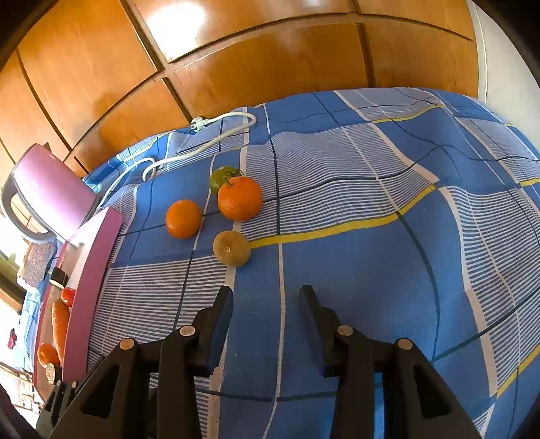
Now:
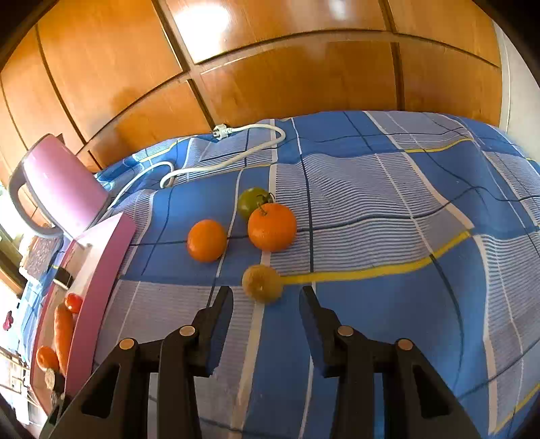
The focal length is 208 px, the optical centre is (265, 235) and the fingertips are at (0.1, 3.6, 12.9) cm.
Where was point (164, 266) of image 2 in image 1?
[148, 249]
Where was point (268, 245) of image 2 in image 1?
[237, 214]
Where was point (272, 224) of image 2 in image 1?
[239, 194]
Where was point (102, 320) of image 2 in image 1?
[95, 307]
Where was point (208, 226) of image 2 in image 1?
[184, 205]
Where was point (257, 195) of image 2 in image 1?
[225, 171]
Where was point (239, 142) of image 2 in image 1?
[214, 131]
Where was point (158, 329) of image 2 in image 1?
[144, 305]
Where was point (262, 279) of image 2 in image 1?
[230, 241]
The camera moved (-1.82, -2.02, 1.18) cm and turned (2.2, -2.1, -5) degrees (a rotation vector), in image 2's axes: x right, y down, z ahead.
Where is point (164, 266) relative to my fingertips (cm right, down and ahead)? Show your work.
In image 1: (148, 249)
Lens distortion: too large to triangulate
Depth by eye: about 19.2 cm
Right of the camera: about -10.3 cm
Down from the camera: about 3.2 cm
From the fingertips = (right, down, depth) - fingertips = (-10.3, 3.2, 19.2) - (0.1, 3.6, 12.9) = (-10.4, -0.4, 6.3) cm
Would closing now pinch that exact spot? no
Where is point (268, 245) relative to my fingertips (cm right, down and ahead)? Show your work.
In image 1: (237, 214)
Lens distortion: small
With the camera's turn undone = (237, 214) rotated by (-2.2, 2.1, 5) degrees = (246, 220)
Disparity in y = 220 - 245 = -25 px
Pixels from centre = 220 - 235 = -15 px
Depth = (focal length * move down - pixels from centre * move ahead) / disparity = (208 * (-2.02) - (-15) * 1.18) / (-25) = (-420.16 - (-17.7)) / (-25) = -402.46 / (-25) = 16.1 cm
Right of the camera = (x - centre x) * depth / focal length = (268 - 265) * 16.1 / 208 = 0.2 cm
Down from the camera = (y - centre y) * depth / focal length = (245 - 235) * 16.1 / 208 = 0.8 cm
From the fingertips = (right, down, depth) - fingertips = (0.2, 0.8, 16.1) - (0.1, 3.6, 12.9) = (0.1, -2.8, 3.2) cm
Would closing now pinch that exact spot? no
